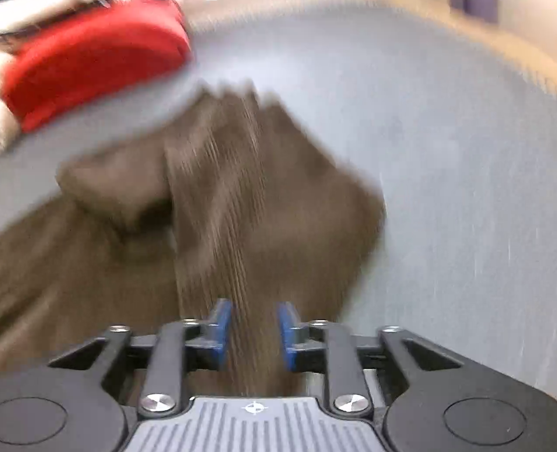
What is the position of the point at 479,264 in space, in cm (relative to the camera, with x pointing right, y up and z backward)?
(22.8, -4.2, -31.5)

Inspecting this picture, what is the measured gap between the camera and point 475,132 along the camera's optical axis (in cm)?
47.9

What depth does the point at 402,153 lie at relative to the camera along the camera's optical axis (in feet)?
1.520

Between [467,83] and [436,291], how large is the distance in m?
0.564

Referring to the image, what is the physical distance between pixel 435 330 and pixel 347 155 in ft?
0.948

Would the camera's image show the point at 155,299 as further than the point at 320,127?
No

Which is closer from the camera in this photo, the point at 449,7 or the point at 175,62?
the point at 175,62

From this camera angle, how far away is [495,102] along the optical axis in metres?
0.543

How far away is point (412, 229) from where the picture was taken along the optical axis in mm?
364

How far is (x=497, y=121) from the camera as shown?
496 millimetres

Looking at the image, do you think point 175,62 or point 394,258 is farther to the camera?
point 175,62

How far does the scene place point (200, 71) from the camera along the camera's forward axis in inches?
32.28

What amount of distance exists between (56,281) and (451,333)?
19.05 inches

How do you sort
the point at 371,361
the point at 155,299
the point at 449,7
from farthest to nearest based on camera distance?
the point at 449,7 → the point at 155,299 → the point at 371,361

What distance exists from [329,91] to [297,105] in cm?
8.2

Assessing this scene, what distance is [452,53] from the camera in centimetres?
73.9

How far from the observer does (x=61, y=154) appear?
0.663 meters

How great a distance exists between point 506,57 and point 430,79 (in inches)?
12.41

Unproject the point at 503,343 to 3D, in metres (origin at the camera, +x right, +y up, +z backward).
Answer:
(0.224, -0.113, -0.250)

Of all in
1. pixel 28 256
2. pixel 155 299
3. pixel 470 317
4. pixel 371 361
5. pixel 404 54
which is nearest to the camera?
pixel 371 361

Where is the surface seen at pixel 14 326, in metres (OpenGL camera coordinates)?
(-0.362, -0.138, -0.324)

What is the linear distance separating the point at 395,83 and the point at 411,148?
0.242m

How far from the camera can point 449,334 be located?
270 millimetres
